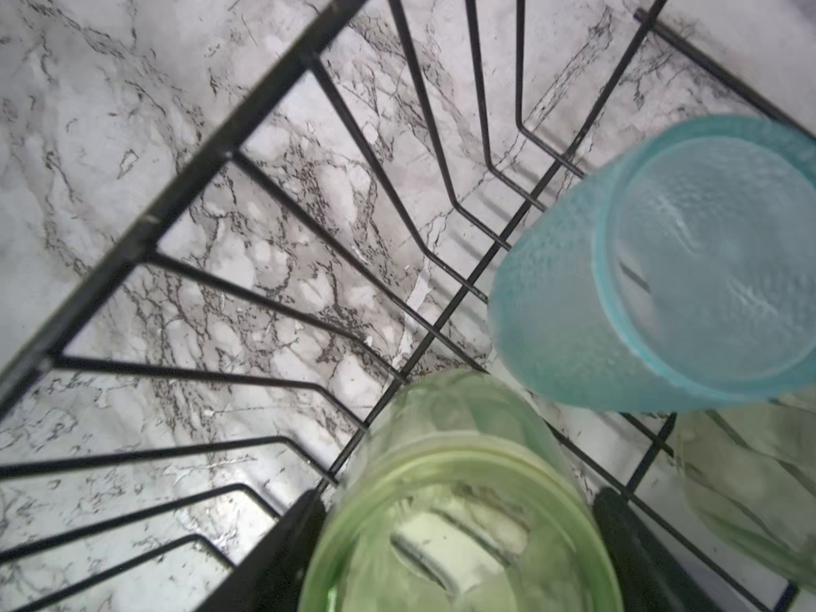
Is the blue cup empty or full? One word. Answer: Empty
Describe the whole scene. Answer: A dark wire rack or basket sits on a white and grey marble-patterned surface. Inside it are a frosted blue cup and some clear, green-tinted drinkware. Dark gripper fingers are on either side of the item nearest the camera.
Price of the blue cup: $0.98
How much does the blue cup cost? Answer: It costs $0.98
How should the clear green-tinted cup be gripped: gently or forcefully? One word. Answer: Gently
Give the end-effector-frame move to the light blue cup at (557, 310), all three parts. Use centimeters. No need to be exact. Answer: 3 centimetres to the right, 5 centimetres up and 2 centimetres forward to reach the light blue cup at (557, 310).
